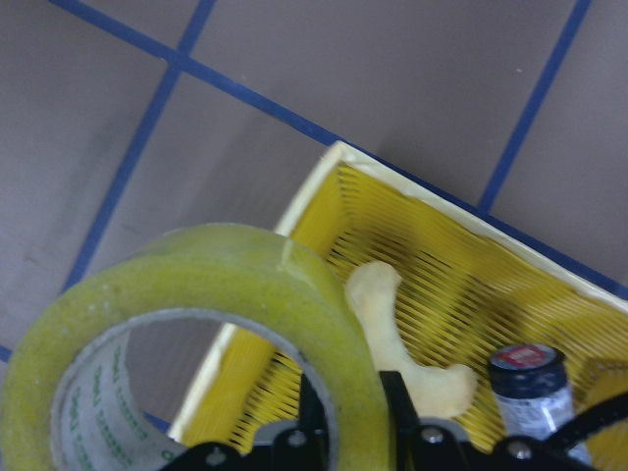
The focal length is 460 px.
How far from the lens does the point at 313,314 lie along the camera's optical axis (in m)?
0.117

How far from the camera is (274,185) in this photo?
1.043 ft

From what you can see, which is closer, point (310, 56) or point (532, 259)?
point (532, 259)

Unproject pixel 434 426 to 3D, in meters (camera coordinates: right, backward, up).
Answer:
(0.031, -0.118, -0.049)

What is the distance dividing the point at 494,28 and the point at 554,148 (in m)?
0.095

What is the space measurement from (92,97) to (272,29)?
0.429 feet

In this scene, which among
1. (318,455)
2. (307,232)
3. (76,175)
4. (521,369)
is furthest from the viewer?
(76,175)

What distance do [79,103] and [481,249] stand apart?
0.922 feet

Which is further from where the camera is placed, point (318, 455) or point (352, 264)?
point (352, 264)

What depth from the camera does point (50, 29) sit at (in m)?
0.305

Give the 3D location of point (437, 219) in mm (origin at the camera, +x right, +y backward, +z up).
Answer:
(73, -274, 11)

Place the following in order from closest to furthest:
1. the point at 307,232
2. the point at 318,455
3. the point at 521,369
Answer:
1. the point at 318,455
2. the point at 307,232
3. the point at 521,369

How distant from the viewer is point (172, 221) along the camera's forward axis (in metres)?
0.316

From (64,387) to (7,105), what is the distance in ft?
0.878

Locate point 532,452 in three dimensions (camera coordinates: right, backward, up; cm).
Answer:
(4.9, -10.3, -4.9)

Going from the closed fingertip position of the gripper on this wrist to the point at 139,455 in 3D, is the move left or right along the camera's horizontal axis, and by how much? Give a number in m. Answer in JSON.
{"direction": "left", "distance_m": 0.071}

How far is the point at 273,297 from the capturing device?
11.6 cm

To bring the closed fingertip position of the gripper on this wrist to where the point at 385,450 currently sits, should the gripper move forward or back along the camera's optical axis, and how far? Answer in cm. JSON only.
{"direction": "back", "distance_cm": 3.5}

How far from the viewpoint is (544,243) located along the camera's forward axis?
1.080ft

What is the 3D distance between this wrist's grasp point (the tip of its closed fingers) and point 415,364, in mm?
144

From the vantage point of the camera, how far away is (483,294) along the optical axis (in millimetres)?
321

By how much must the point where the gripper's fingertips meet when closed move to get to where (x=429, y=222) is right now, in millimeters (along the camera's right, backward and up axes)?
(58, -119, 67)

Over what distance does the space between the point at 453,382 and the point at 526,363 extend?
0.047 meters

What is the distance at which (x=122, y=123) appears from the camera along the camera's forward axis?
1.019 ft

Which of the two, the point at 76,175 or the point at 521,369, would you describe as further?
the point at 76,175

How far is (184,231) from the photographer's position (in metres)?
0.147

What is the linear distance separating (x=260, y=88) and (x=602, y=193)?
25.6 centimetres
